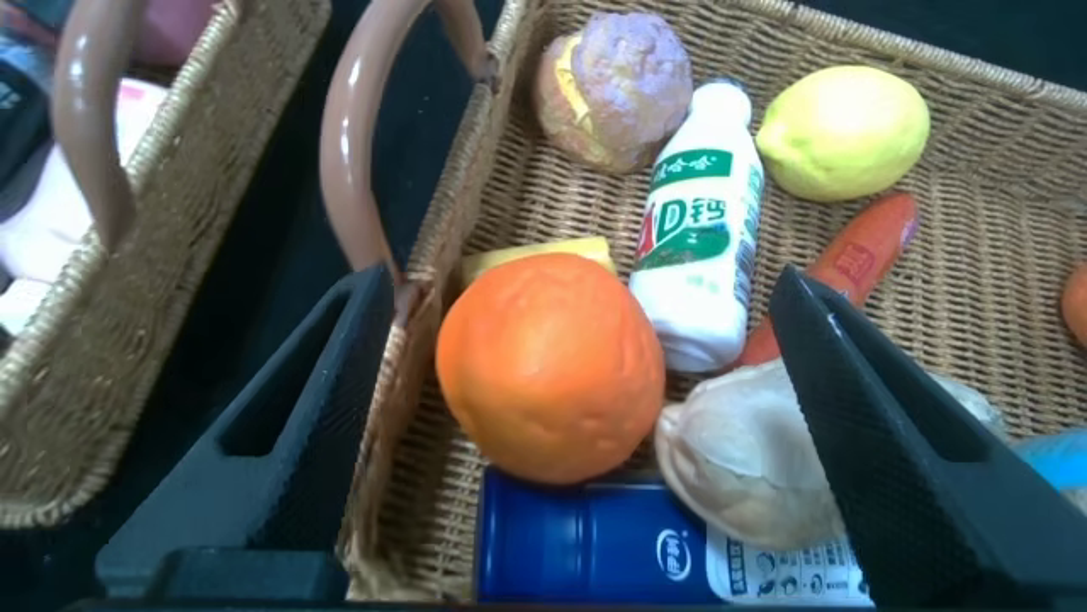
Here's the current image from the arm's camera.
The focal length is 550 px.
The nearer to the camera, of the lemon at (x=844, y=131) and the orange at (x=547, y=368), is the orange.
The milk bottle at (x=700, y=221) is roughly 4.8 centimetres across.
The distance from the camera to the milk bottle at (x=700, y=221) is 23.0 centimetres.
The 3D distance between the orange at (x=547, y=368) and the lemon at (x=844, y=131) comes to 19.9 centimetres.
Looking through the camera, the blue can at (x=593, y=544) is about 17.2 centimetres away.
